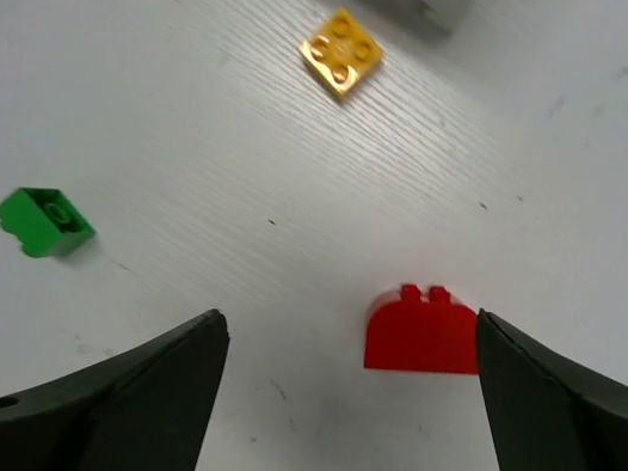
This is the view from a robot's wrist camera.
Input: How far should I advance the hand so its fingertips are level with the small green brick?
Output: 8.2 cm along the approach axis.
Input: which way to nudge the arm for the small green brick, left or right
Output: Hmm, left.
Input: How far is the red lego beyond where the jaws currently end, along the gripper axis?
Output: Looks like 4.8 cm.
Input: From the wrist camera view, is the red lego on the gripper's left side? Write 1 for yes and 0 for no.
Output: 0
